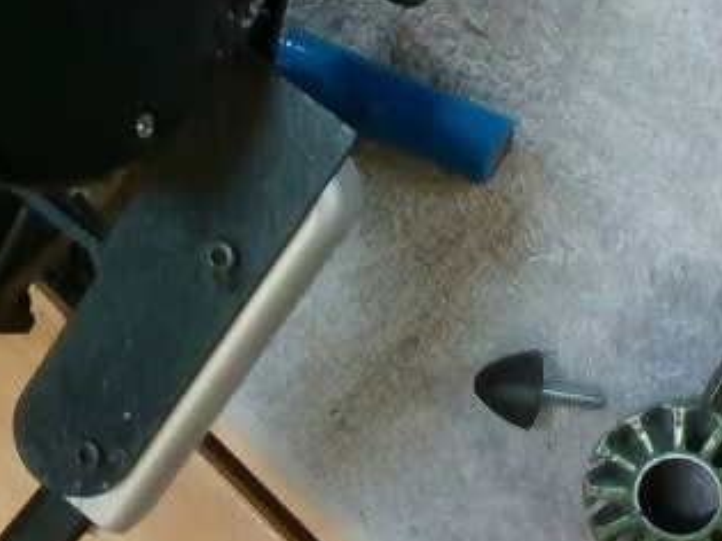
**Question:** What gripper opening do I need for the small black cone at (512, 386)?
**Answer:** 16 mm

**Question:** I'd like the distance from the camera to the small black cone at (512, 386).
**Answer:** 342 mm

